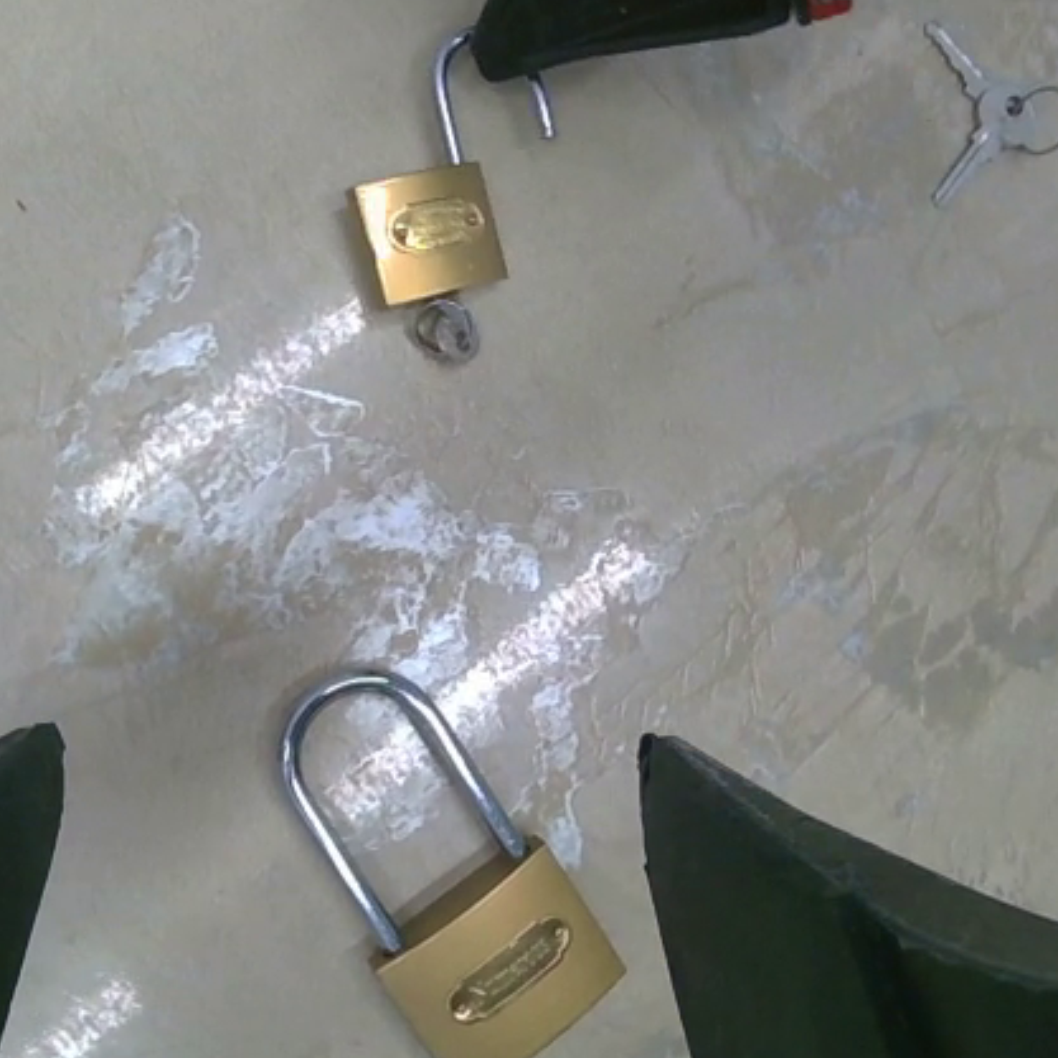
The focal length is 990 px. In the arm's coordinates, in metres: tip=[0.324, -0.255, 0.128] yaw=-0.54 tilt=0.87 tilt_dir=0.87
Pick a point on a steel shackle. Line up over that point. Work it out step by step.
Steel shackle: at (348, 683)
Spot straight below the gripper: (285, 691)
Error right in the image ≈ 0.016 m
Error up in the image ≈ 0.002 m
Image right, in the arm's axes = (cos(yaw), sin(yaw)) = (cos(-0.54), sin(-0.54)) = (0.858, -0.514)
Image up, in the arm's axes = (-sin(yaw), cos(yaw)) = (0.514, 0.858)
Move = error right * image right + error up * image up = 0.016 * (0.858, -0.514) + 0.002 * (0.514, 0.858) = (0.015, -0.007) m
Goal = tip + move = (0.324, -0.255) + (0.015, -0.007) = (0.339, -0.262) m
Distance to move = sqrt(0.015^2 + (-0.007)^2) = 0.017 m
Lined up to begin with (within 0.02 m)? 0.017 < 0.02, so yes
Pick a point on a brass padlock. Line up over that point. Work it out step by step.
Brass padlock: at (506, 957)
Spot straight below the gripper: (285, 691)
Error right in the image ≈ 0.057 m
Error up in the image ≈ -0.070 m
Image right, in the arm's axes = (cos(yaw), sin(yaw)) = (cos(-0.54), sin(-0.54)) = (0.858, -0.514)
Image up, in the arm's axes = (-sin(yaw), cos(yaw)) = (0.514, 0.858)
Move = error right * image right + error up * image up = 0.057 * (0.858, -0.514) + (-0.070) * (0.514, 0.858) = (0.013, -0.089) m
Goal = tip + move = (0.324, -0.255) + (0.013, -0.089) = (0.337, -0.344) m
Distance to move = sqrt(0.013^2 + (-0.089)^2) = 0.090 m
Lined up to begin with (within 0.02 m)? 0.090 >= 0.02, so no
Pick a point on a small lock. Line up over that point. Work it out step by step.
Small lock: at (427, 222)
Spot straight below the gripper: (285, 691)
Error right in the image ≈ 0.034 m
Error up in the image ≈ 0.121 m
Image right, in the arm's axes = (cos(yaw), sin(yaw)) = (cos(-0.54), sin(-0.54)) = (0.858, -0.514)
Image up, in the arm's axes = (-sin(yaw), cos(yaw)) = (0.514, 0.858)
Move = error right * image right + error up * image up = 0.034 * (0.858, -0.514) + 0.121 * (0.514, 0.858) = (0.091, 0.086) m
Goal = tip + move = (0.324, -0.255) + (0.091, 0.086) = (0.415, -0.169) m
Distance to move = sqrt(0.091^2 + 0.086^2) = 0.125 m
Lined up to begin with (within 0.02 m)? 0.125 >= 0.02, so no
